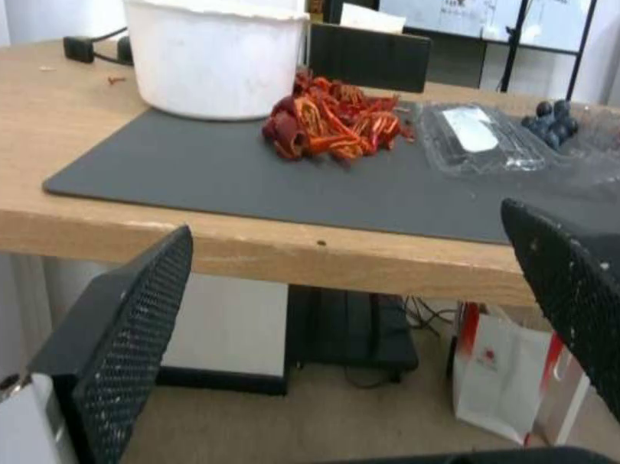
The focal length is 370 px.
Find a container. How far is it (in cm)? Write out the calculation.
Location: (215, 60)
Opposite edges: (133, 48), (295, 71)
Size in pixels = sqrt((295 - 133)**2 + (71 - 48)**2) = 164 px
Real size ~ 18.1 cm
Distance from the camera = focal length * real size / size in pixels = 370 * 18.1 / 164 = 40.8 cm
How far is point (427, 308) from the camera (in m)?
1.550
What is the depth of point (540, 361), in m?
1.006
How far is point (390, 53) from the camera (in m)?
0.700
